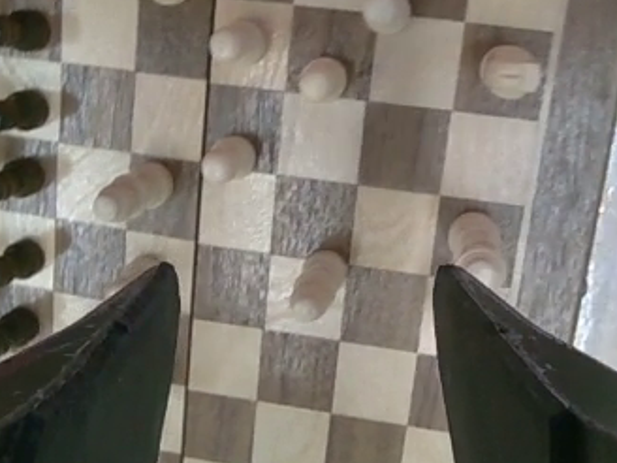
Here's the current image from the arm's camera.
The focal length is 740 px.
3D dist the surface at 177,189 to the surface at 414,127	9.2 centimeters
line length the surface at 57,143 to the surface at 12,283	6.3 centimeters
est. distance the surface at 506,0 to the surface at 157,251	15.8 centimeters
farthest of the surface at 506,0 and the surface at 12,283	the surface at 12,283
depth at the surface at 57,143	28.4 centimeters
